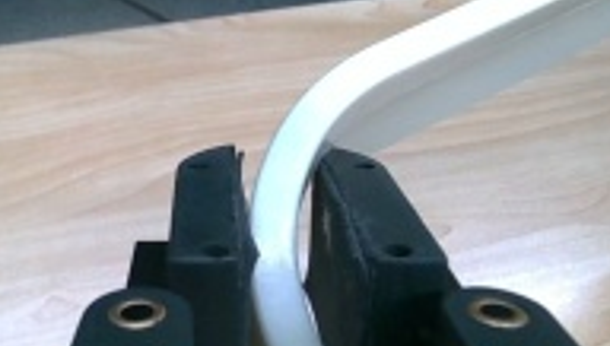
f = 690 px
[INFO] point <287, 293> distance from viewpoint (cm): 9
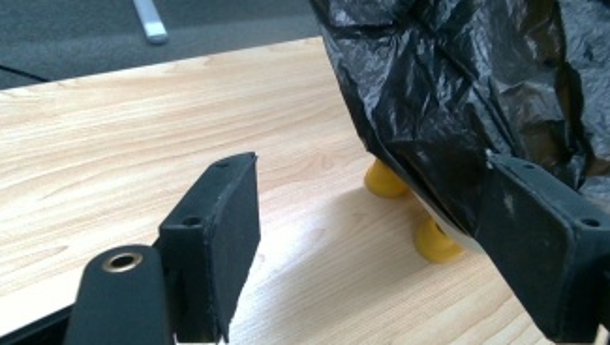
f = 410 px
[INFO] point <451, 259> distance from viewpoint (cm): 31
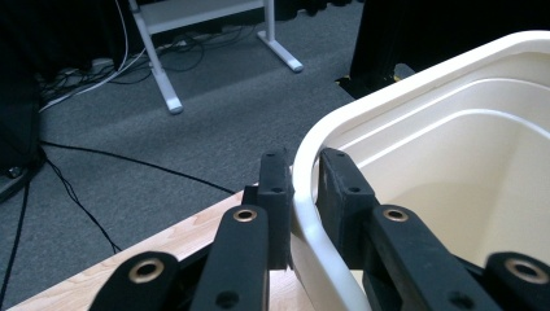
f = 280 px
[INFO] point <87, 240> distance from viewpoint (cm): 105
